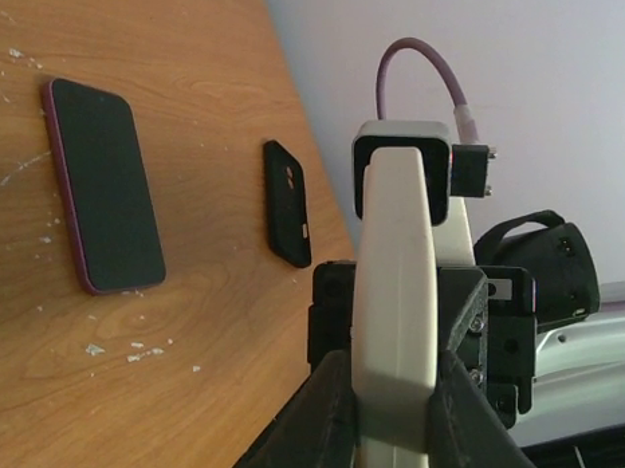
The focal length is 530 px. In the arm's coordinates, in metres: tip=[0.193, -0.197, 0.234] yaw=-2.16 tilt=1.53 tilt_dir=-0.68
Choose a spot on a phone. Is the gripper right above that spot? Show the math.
Phone: at (116, 246)
Where the gripper would land: left of the picture
Error right in the picture ≈ 0.041 m
Error up in the picture ≈ 0.212 m
Picture right, in the arm's axes = (cos(yaw), sin(yaw)) = (cos(-2.16), sin(-2.16)) = (-0.556, -0.831)
Picture up, in the arm's axes = (-sin(yaw), cos(yaw)) = (0.831, -0.556)
Move = error right × picture right + error up × picture up = 0.041 × (-0.556, -0.831) + 0.212 × (0.831, -0.556) = (0.153, -0.152) m
Target = tip + move = (0.193, -0.197) + (0.153, -0.152) = (0.346, -0.349) m
Length of the move = √(0.153² + (-0.152)²) = 0.216 m
Lined up (within 0.02 m)? 0.216 ≥ 0.02, so no
